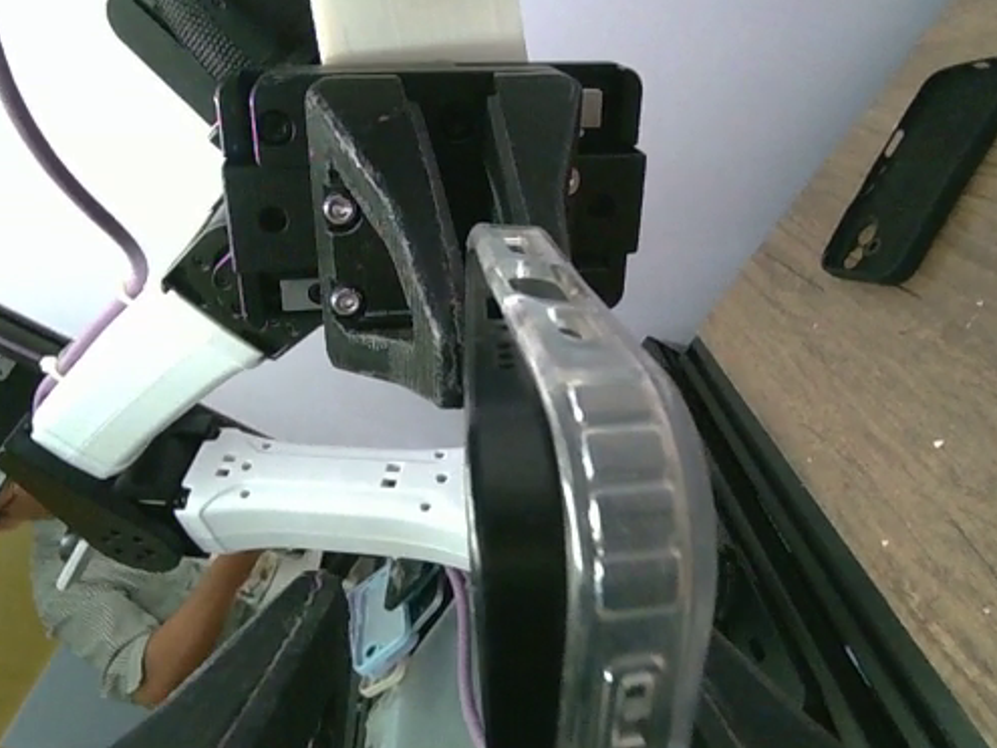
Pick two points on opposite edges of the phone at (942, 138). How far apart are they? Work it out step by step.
Real size ≈ 15.3 cm
Edges: (856, 280), (991, 59)
Apparent size = √((991 − 856)² + (280 − 59)²) = 259 px
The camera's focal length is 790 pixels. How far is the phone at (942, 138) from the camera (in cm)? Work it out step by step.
Distance = focal length × real size ÷ apparent size = 790 × 15.3 ÷ 259 = 46.7 cm
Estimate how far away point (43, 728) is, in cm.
289.1
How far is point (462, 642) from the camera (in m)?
0.751
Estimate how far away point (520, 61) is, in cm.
18.2
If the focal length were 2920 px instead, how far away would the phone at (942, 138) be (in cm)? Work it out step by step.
Distance = focal length × real size ÷ apparent size = 2920 × 15.3 ÷ 259 = 172.5 cm
